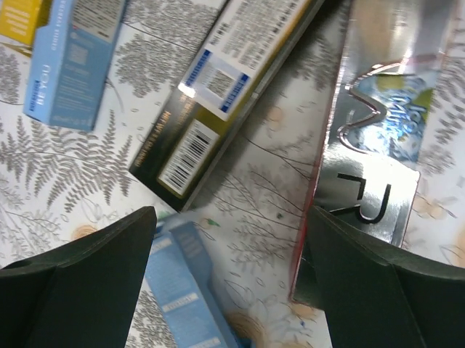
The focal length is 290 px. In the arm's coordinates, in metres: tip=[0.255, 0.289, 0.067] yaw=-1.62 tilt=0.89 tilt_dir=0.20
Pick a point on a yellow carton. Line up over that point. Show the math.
Yellow carton: at (22, 16)
Going straight down, the gripper lands at: (253, 203)
Offset right in the image ≈ -0.167 m
Offset up in the image ≈ 0.139 m
Image right, in the arm's axes = (cos(yaw), sin(yaw)) = (cos(-1.62), sin(-1.62)) = (-0.049, -0.999)
Image up, in the arm's axes = (-sin(yaw), cos(yaw)) = (0.999, -0.049)
Move = offset right · image right + offset up · image up = -0.167 · (-0.049, -0.999) + 0.139 · (0.999, -0.049) = (0.147, 0.160) m
Target = tip + move = (0.255, 0.289) + (0.147, 0.160) = (0.402, 0.449) m
Length of the move = √(0.147² + 0.160²) = 0.217 m
Lined up already (within 0.02 m)? 0.217 ≥ 0.02, so no
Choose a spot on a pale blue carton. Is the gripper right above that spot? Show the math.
Pale blue carton: at (75, 45)
Going straight down, the gripper lands at: (253, 203)
Offset right in the image ≈ -0.121 m
Offset up in the image ≈ 0.112 m
Image right, in the arm's axes = (cos(yaw), sin(yaw)) = (cos(-1.62), sin(-1.62)) = (-0.049, -0.999)
Image up, in the arm's axes = (-sin(yaw), cos(yaw)) = (0.999, -0.049)
Move = offset right · image right + offset up · image up = -0.121 · (-0.049, -0.999) + 0.112 · (0.999, -0.049) = (0.118, 0.115) m
Target = tip + move = (0.255, 0.289) + (0.118, 0.115) = (0.373, 0.404) m
Length of the move = √(0.118² + 0.115²) = 0.165 m
Lined up (within 0.02 m)? 0.165 ≥ 0.02, so no
